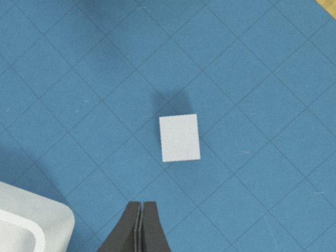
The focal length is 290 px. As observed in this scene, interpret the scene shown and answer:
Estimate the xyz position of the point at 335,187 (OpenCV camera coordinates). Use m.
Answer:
(0.151, 0.055, 0.267)

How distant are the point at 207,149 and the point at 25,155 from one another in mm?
179

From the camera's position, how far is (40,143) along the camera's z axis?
285 millimetres

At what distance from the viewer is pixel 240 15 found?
0.919ft

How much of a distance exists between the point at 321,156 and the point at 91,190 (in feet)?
0.711

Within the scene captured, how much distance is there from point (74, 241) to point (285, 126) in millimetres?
227

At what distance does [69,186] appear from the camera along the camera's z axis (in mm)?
281

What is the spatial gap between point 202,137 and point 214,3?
5.13 inches

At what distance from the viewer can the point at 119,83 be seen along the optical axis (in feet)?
0.931

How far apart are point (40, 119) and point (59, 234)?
112 millimetres

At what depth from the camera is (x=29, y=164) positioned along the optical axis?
28.5 cm

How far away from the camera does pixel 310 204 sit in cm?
26.8

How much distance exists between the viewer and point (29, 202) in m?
0.257

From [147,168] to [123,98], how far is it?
71mm

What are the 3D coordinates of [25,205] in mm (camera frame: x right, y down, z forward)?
(-122, 68, 246)

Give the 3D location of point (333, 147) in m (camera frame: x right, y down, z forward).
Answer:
(0.150, 0.020, 0.269)

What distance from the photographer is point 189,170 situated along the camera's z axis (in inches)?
10.84

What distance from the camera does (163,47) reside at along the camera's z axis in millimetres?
283
